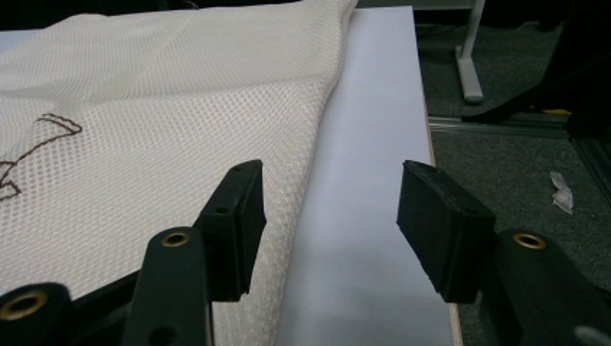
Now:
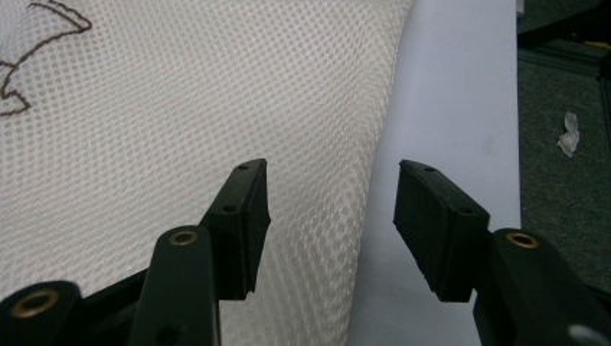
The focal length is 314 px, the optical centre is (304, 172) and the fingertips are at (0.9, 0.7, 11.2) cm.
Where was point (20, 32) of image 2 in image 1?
[24, 139]
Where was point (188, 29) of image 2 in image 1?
[156, 121]
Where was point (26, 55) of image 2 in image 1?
[25, 154]
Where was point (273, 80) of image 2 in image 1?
[221, 147]
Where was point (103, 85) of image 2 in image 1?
[84, 170]
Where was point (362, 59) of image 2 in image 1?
[290, 120]
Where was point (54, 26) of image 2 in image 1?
[51, 132]
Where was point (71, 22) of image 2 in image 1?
[65, 128]
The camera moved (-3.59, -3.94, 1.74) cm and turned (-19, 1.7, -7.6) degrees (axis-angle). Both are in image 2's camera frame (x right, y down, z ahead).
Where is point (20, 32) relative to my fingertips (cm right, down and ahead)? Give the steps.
Same point in image 1: (24, 139)
Lens distortion: small
Corrected for the turn = (24, 139) rotated by (19, -1.7, 7.6) degrees = (-14, -22)
Shift in y = -22 − 32 = -54 px
Pixels from centre = -22 − 172 = -194 px
Depth = (focal length × move down − pixels from centre × move ahead) ÷ shift = (314 × (-3.94) − (-194) × 1.74) ÷ (-54) = (-1237.16 − (-337.56)) ÷ (-54) = -899.6 ÷ (-54) = 16.7 cm
Right of the camera = (x − centre x) × depth ÷ focal length = (20 − 304) × 16.7 ÷ 314 = -15.1 cm
Down from the camera = (y − centre y) × depth ÷ focal length = (32 − 172) × 16.7 ÷ 314 = -7.4 cm
From the fingertips = (right, down, depth) − fingertips = (-15.1, -7.4, 16.7) − (0.9, 0.7, 11.2) = (-16.0, -8.1, 5.5) cm
Is that point where the fingertips would close? no
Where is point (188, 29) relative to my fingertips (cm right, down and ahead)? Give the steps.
Same point in image 1: (156, 121)
Lens distortion: small
Corrected for the turn = (156, 121) rotated by (19, -1.7, 7.6) degrees = (140, -22)
Shift in y = -22 − 29 = -51 px
Pixels from centre = -22 − 172 = -194 px
Depth = (focal length × move down − pixels from centre × move ahead) ÷ shift = (314 × (-3.94) − (-194) × 1.74) ÷ (-51) = (-1237.16 − (-337.56)) ÷ (-51) = -899.6 ÷ (-51) = 17.6 cm
Right of the camera = (x − centre x) × depth ÷ focal length = (188 − 304) × 17.6 ÷ 314 = -6.5 cm
Down from the camera = (y − centre y) × depth ÷ focal length = (29 − 172) × 17.6 ÷ 314 = -8.0 cm
From the fingertips = (right, down, depth) − fingertips = (-6.5, -8.0, 17.6) − (0.9, 0.7, 11.2) = (-7.4, -8.7, 6.4) cm
Is that point where the fingertips would close? no
